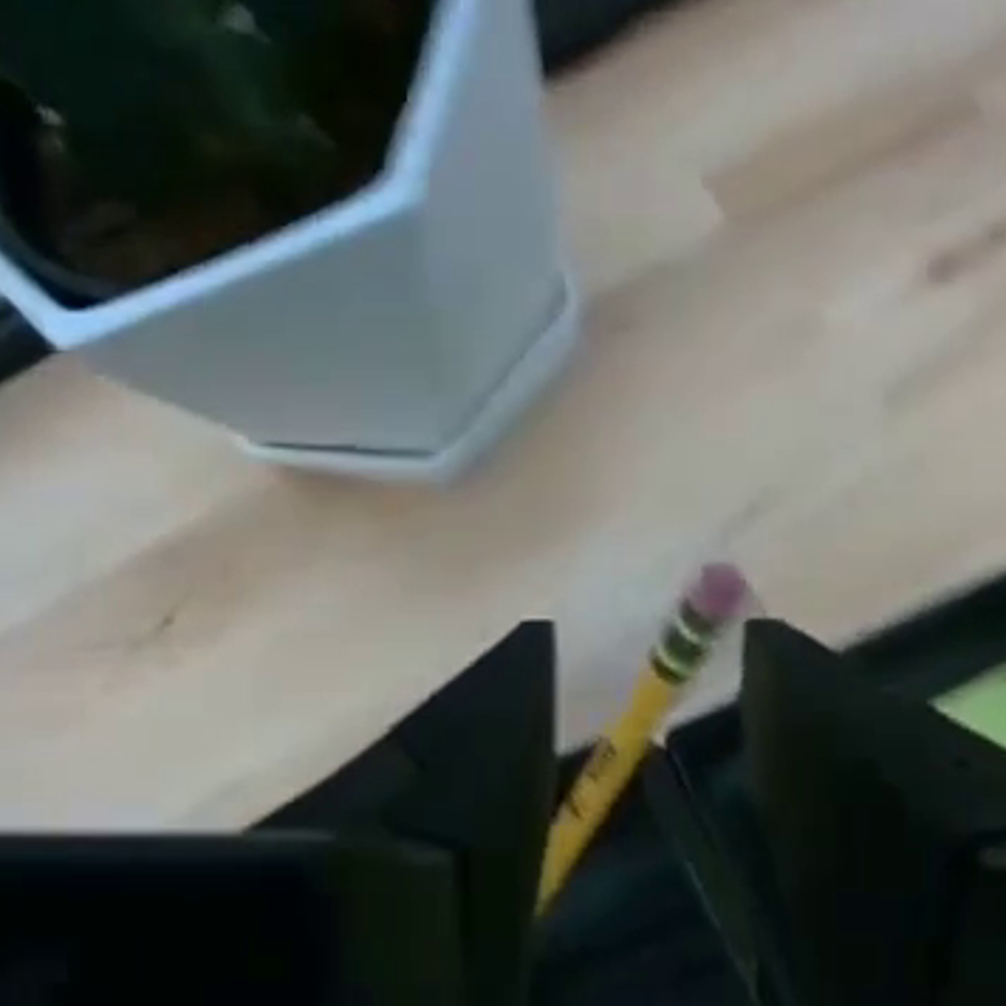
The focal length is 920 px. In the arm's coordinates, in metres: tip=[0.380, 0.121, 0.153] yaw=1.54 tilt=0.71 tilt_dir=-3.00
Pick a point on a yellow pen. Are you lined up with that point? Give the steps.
Yellow pen: at (699, 620)
Going straight down, the gripper lands at: (672, 707)
Offset right in the image ≈ 0.006 m
Offset up in the image ≈ 0.011 m
Image right, in the arm's axes = (cos(yaw), sin(yaw)) = (cos(1.54), sin(1.54)) = (0.031, 1.000)
Image up, in the arm's axes = (-sin(yaw), cos(yaw)) = (-1.000, 0.031)
Move = offset right × image right + offset up × image up = 0.006 × (0.031, 1.000) + 0.011 × (-1.000, 0.031) = (-0.011, 0.006) m
New position = tip + move = (0.380, 0.121) + (-0.011, 0.006) = (0.369, 0.127) m
Distance to move = √((-0.011)² + 0.006²) = 0.013 m
Lined up (within 0.02 m)? 0.013 < 0.02, so yes
